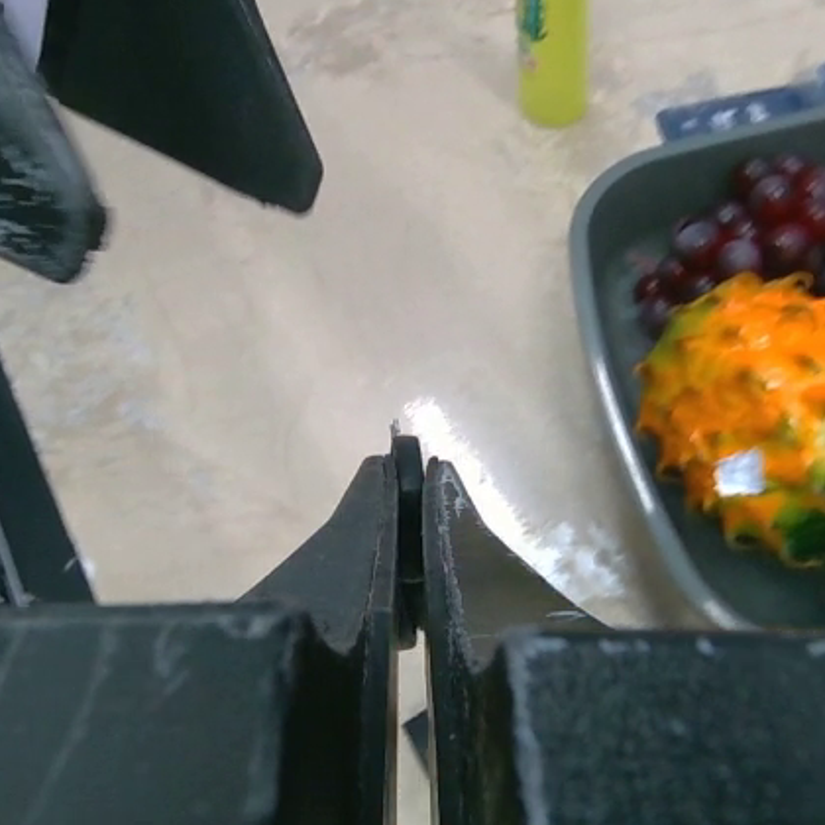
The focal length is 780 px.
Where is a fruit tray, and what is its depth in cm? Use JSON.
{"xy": [633, 205], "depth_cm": 39.5}
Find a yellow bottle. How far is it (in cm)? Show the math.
Position in the image: (547, 85)
Edge pixels: (517, 12), (586, 12)
Span in pixels = 586 − 517 = 69 px
Physical span ≈ 3.8 cm
Distance = focal length × physical span / span in pixels = 780 × 3.8 / 69 = 43.0 cm
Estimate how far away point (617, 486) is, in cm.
36.8
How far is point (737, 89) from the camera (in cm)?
47.9
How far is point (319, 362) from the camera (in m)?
0.428
